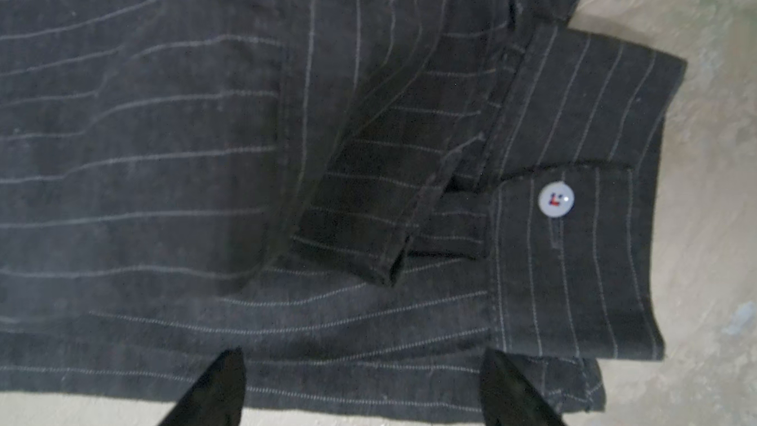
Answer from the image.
Prompt: Cropping away the half of the image with the buttoned cuff seen at (584, 275), which half would be kept, right or left?
Response: left

Prompt: Would shifting the gripper to the right, as the camera sees it, shrink its sideways misalignment with the buttoned cuff seen at (584, 275)?
Response: yes

